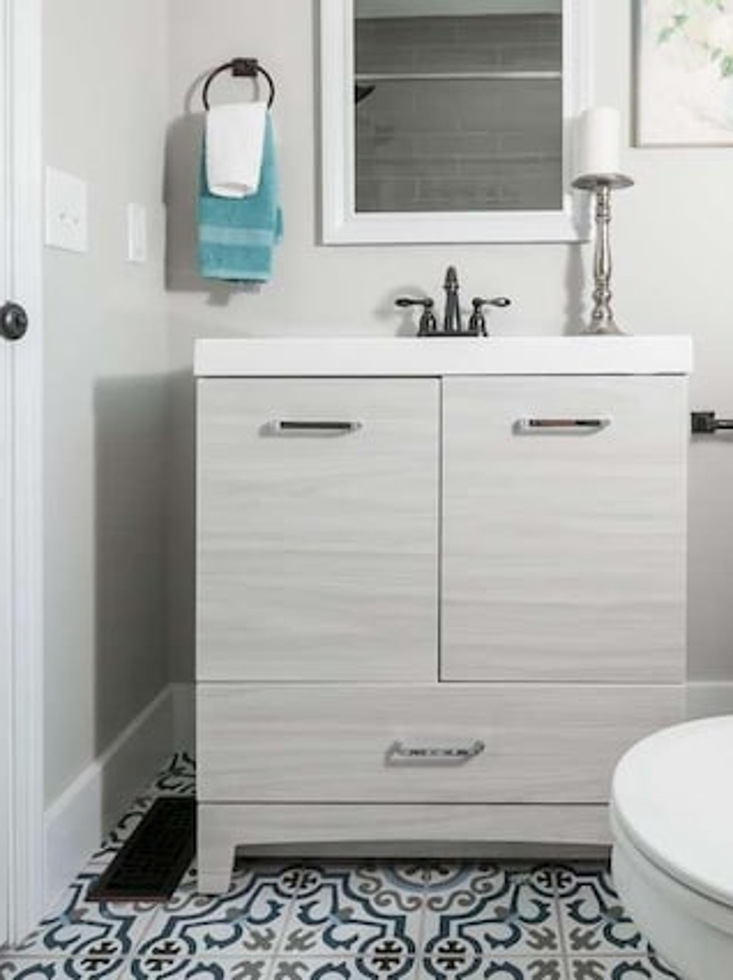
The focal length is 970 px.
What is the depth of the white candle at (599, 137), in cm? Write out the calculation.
Endpoints: (600, 106), (599, 176)
True span ≈ 13.2 cm
Apparent span = √((600 - 599)² + (176 - 106)²) = 70 px
Depth = focal length × true span / apparent span = 970 × 13.2 / 70 = 182.9 cm
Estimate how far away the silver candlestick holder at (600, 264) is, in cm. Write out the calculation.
Endpoints: (603, 174), (603, 335)
True span ≈ 31.0 cm
Apparent span = 335 - 174 = 161 px
Depth = focal length × true span / apparent span = 970 × 31.0 / 161 = 186.8 cm
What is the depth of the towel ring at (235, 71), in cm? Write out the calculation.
Endpoints: (201, 86), (275, 86)
True span ≈ 14.9 cm
Apparent span = 275 - 201 = 74 px
Depth = focal length × true span / apparent span = 970 × 14.9 / 74 = 195.3 cm
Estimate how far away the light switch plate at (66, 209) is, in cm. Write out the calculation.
Endpoints: (66, 172), (66, 251)
True span ≈ 11.9 cm
Apparent span = 251 - 172 = 79 px
Depth = focal length × true span / apparent span = 970 × 11.9 / 79 = 146.1 cm
